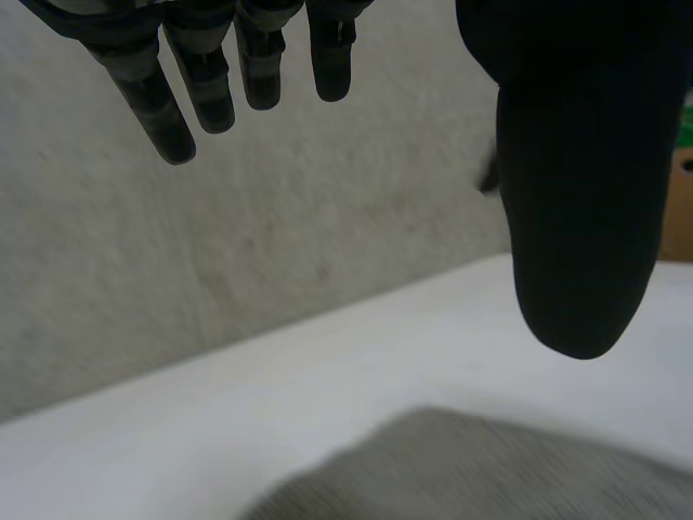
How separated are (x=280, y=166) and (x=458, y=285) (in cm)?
36.5

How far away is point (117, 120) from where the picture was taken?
56.5 cm

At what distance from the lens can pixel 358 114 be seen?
29.23 inches

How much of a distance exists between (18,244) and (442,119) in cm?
71.8

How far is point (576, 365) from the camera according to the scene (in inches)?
15.47

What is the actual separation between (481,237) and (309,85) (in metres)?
0.474

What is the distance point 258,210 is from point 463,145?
17.88 inches

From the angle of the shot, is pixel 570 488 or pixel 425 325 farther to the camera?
pixel 425 325

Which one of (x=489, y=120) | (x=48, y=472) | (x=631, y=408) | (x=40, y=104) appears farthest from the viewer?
(x=489, y=120)

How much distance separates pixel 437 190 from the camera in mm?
842

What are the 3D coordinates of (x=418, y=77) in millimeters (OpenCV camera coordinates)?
(133, -350, 796)

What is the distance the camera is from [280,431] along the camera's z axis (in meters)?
0.383

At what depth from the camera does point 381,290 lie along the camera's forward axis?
2.607 ft

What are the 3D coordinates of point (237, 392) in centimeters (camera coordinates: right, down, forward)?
(-12.5, 14.7, 48.4)

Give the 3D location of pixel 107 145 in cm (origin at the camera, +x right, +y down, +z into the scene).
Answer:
(-31.9, -15.7, 56.2)

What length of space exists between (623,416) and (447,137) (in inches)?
25.41

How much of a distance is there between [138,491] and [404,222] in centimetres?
60.4

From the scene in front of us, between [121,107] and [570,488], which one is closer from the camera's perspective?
[570,488]

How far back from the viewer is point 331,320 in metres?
0.688

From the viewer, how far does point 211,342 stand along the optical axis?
648mm

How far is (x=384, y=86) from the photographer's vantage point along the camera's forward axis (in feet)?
2.501

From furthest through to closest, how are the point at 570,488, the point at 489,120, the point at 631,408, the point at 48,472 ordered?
the point at 489,120, the point at 48,472, the point at 631,408, the point at 570,488

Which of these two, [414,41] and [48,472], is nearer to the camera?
[48,472]
